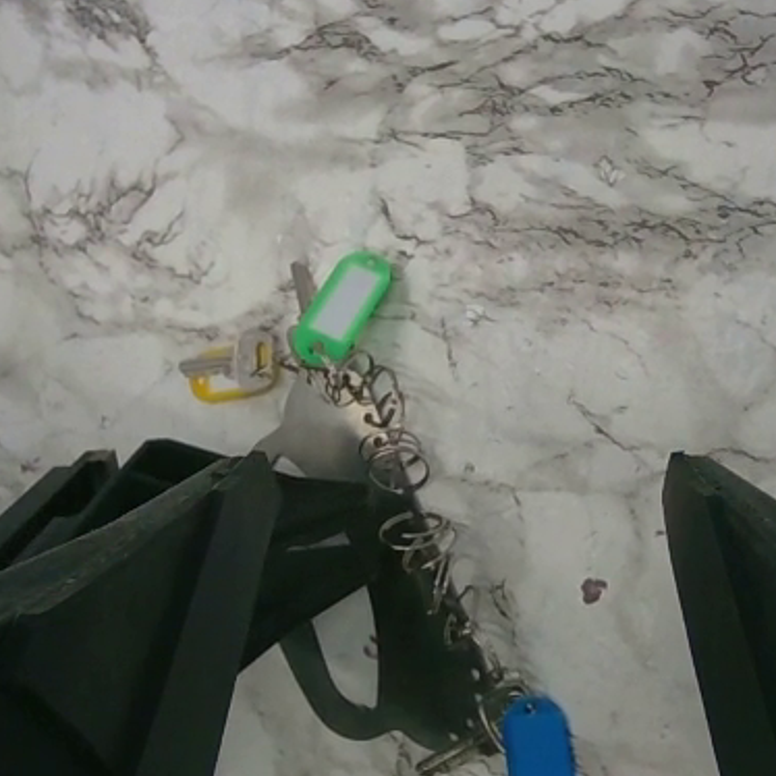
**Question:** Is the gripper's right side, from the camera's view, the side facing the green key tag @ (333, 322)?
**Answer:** No.

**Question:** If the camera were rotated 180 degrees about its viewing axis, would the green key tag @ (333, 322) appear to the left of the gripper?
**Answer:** No.

